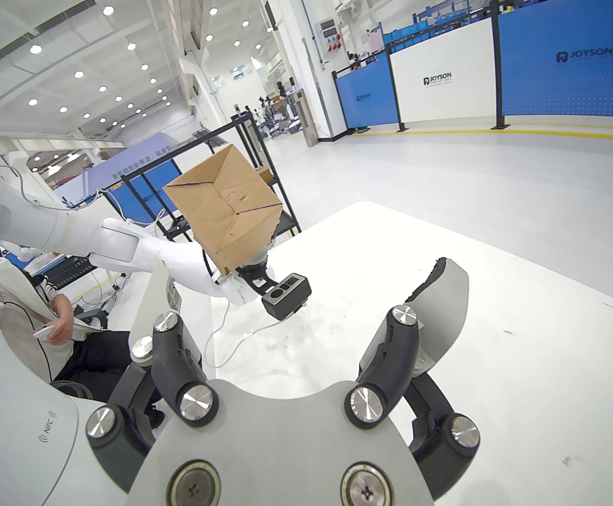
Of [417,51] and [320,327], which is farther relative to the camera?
[417,51]

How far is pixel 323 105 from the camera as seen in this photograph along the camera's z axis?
415.5cm

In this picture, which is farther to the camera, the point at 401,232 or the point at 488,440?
the point at 401,232

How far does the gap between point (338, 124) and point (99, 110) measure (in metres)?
4.946

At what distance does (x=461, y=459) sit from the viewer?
5.7cm

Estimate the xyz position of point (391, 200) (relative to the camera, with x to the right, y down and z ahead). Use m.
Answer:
(0.881, -0.443, 2.027)

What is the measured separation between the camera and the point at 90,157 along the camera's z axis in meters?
4.593

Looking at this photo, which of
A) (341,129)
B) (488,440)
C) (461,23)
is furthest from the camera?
(341,129)

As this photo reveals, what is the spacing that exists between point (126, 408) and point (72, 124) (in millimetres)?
6928

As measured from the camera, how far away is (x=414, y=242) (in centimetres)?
53.0

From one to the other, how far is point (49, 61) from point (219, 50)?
2.983m

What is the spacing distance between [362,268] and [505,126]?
10.409 ft

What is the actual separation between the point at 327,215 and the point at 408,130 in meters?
2.407

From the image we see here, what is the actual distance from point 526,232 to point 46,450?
1.923 m

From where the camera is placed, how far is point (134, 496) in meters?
0.044

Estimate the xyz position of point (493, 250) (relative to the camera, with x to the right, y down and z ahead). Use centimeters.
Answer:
(39.2, 0.0, 42.3)

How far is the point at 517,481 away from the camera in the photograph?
0.196m

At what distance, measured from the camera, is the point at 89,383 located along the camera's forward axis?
83.4 cm

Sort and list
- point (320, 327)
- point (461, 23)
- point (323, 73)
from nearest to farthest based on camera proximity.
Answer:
point (320, 327)
point (461, 23)
point (323, 73)

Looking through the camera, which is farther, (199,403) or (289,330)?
(289,330)

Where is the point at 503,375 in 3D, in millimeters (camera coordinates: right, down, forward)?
(274, 161, 274)

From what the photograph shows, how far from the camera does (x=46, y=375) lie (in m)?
0.760

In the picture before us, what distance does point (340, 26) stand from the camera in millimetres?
3763
